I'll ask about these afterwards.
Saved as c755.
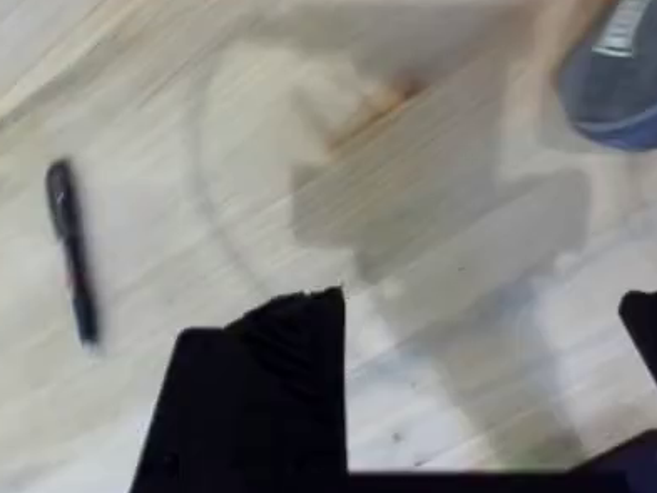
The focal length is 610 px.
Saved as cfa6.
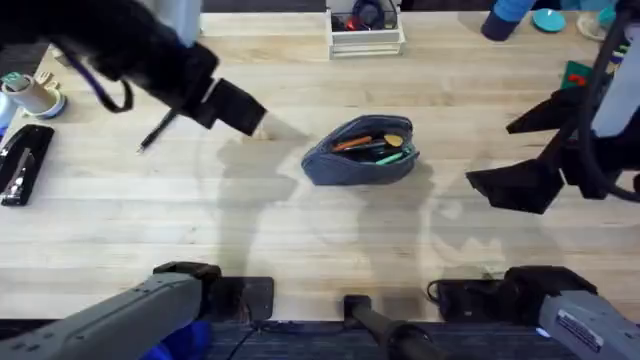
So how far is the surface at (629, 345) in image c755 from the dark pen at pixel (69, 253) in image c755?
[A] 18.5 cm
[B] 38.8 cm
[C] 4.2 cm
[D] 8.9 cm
[B]
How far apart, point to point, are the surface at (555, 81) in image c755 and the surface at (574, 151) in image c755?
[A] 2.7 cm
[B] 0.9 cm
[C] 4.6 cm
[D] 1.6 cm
[C]
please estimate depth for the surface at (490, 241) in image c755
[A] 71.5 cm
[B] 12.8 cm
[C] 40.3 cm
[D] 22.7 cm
[C]
